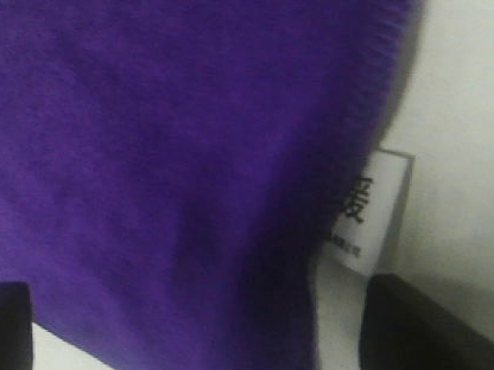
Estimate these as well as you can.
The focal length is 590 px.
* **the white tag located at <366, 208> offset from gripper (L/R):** 3.1 cm to the right
